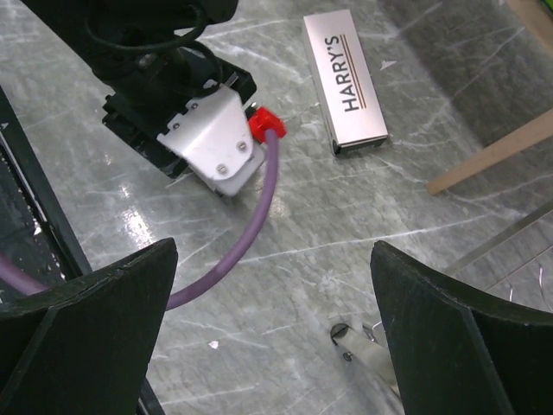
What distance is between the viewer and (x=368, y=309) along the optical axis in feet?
1.18

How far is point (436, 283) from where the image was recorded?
9.3 centimetres

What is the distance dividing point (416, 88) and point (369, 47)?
7.9 cm

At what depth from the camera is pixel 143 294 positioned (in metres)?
0.12

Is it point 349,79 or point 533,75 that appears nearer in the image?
point 349,79

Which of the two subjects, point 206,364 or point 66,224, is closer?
point 206,364

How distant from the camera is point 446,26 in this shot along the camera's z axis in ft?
1.45

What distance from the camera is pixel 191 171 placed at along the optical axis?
384 millimetres

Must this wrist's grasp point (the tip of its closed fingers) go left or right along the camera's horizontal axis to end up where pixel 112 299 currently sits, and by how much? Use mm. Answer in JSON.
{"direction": "left", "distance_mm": 43}

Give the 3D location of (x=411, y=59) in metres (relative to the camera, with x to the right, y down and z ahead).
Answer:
(0.163, -0.186, 0.429)

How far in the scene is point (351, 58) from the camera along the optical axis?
1.263 ft

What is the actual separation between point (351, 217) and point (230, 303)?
0.16 meters

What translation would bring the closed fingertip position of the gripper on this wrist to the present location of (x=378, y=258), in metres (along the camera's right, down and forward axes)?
(0.044, 0.003, -0.012)

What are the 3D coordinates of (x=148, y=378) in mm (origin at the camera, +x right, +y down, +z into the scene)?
(-135, 173, 337)

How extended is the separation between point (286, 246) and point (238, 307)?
0.08 m

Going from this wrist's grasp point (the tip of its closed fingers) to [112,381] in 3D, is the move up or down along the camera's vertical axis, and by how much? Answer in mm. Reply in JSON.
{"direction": "down", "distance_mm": 32}

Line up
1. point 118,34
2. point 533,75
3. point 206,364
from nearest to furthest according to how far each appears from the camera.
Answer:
point 118,34, point 206,364, point 533,75

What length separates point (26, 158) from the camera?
0.38 meters

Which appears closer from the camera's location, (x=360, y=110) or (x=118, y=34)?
(x=118, y=34)

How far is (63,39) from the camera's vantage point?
7.79 inches

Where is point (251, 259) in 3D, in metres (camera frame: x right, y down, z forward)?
(-0.034, 0.058, 0.366)

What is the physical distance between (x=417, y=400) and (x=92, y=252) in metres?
0.36

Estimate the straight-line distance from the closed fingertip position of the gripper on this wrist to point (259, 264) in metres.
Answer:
0.22

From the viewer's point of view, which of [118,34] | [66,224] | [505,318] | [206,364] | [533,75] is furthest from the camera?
[533,75]

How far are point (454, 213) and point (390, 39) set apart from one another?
23.5cm

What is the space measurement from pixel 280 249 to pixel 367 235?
0.10m

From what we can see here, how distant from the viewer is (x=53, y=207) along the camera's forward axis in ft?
1.21
